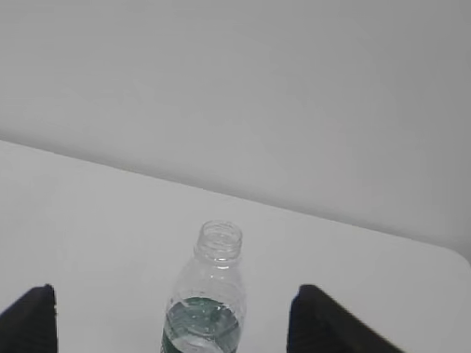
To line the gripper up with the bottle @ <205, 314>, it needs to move 27 mm to the right.
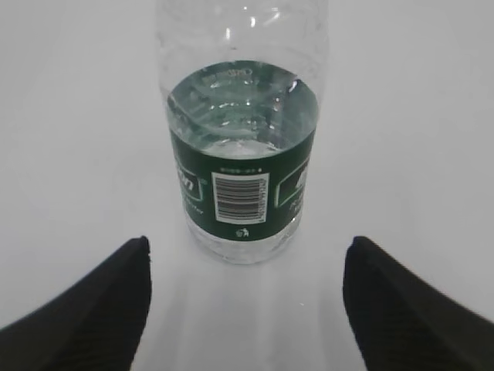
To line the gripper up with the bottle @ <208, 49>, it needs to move 27 mm to the left.
